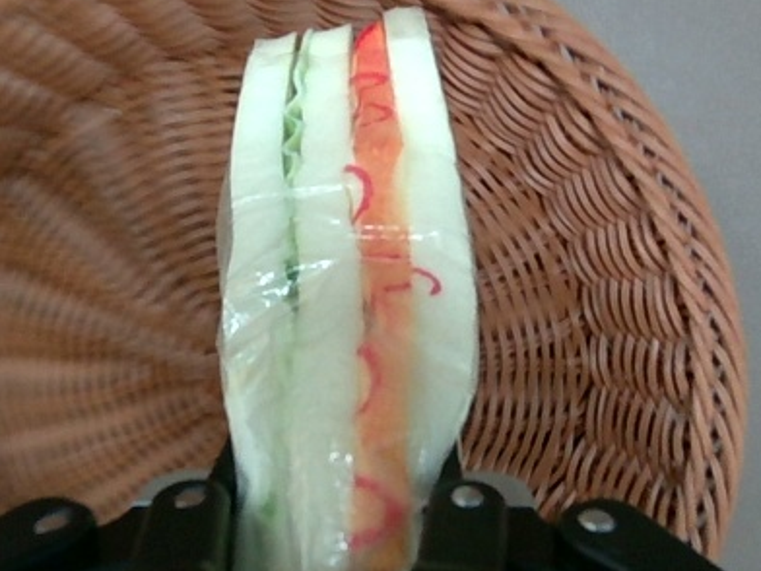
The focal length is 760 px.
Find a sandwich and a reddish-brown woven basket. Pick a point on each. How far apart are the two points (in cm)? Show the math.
Sandwich: at (346, 305), depth ≈ 13.6 cm
Reddish-brown woven basket: at (35, 226), depth ≈ 26.3 cm
Gap in the image plane ≈ 12.0 cm
Depth gap = 26.3 - 13.6 = 12.7 cm
Straight-line distance = √(gap in the image plane² + depth gap²) = √(12.0² + 12.7²) = 17.5 cm
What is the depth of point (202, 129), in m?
0.259
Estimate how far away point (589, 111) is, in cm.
21.1
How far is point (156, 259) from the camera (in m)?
0.264
